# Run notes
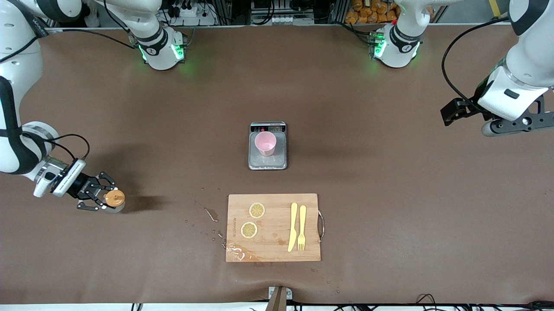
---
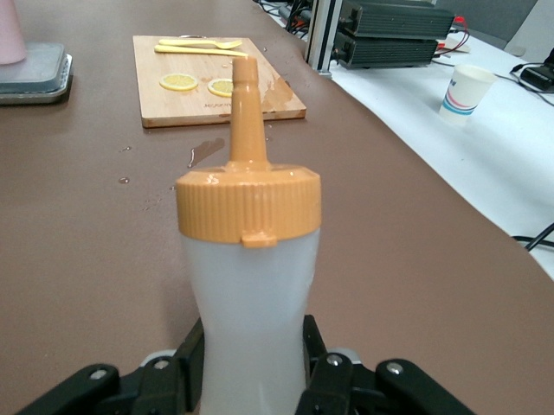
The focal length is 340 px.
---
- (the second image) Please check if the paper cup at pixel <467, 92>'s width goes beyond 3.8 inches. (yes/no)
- no
